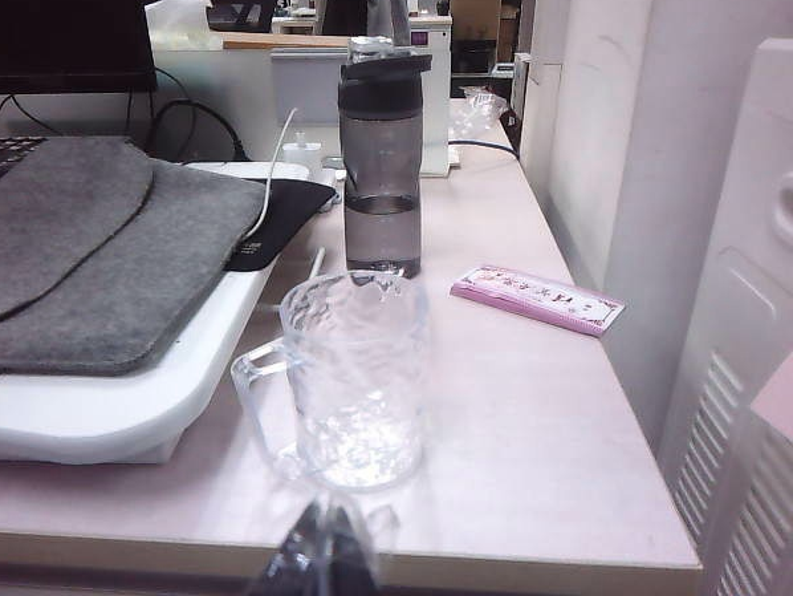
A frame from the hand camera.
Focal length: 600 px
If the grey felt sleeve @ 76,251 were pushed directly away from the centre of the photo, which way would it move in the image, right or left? Left.
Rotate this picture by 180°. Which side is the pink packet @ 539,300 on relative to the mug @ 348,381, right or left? Left.
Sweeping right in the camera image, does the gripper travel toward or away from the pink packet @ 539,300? Toward.
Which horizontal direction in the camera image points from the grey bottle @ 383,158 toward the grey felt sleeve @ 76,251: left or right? Left.
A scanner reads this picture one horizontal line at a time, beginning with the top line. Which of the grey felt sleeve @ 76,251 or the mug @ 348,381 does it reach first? The grey felt sleeve.
